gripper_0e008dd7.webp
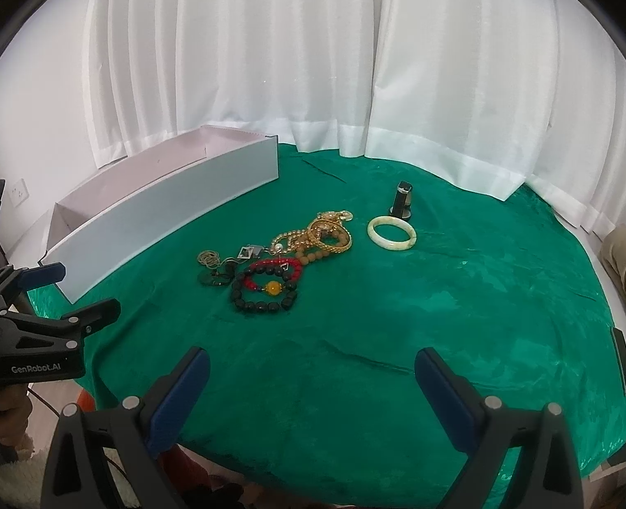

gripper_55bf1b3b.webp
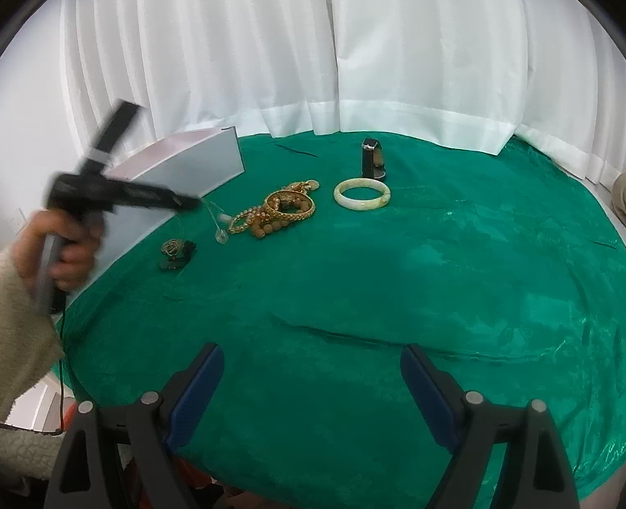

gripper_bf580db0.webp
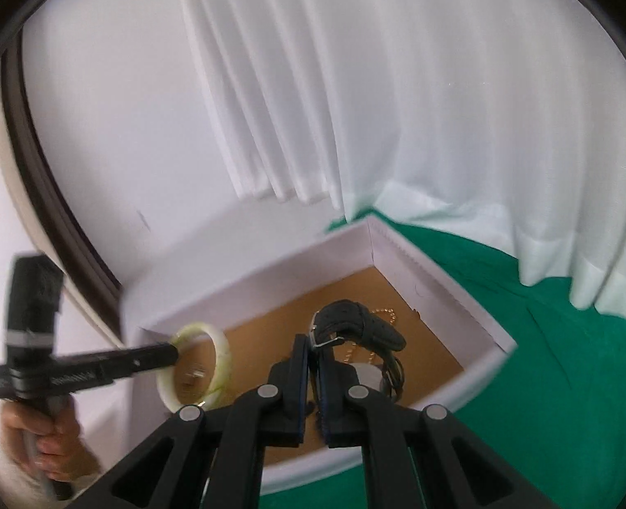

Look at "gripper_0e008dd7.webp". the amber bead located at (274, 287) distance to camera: 29.4 centimetres
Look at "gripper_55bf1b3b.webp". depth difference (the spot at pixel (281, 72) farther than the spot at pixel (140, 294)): 28.6 centimetres
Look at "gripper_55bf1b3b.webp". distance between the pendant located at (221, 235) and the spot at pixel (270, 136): 46.2 centimetres
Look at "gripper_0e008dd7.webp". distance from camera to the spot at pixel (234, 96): 64.7 centimetres
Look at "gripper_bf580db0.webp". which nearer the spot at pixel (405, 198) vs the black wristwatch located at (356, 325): The black wristwatch located at (356, 325)
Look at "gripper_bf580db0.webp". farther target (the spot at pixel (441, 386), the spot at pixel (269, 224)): The spot at pixel (269, 224)
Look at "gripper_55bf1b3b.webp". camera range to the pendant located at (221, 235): 31.4 centimetres
